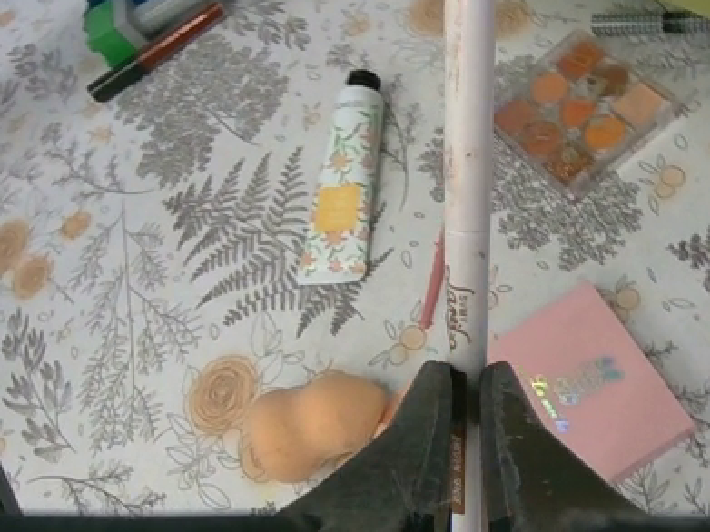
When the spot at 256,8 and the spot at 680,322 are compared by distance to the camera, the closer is the spot at 680,322.
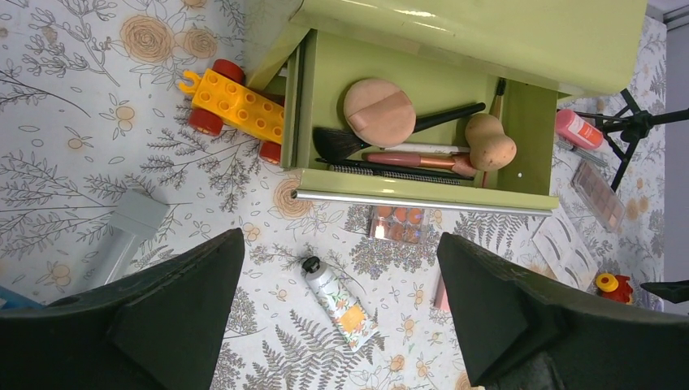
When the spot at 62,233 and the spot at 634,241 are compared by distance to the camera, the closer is the spot at 62,233.
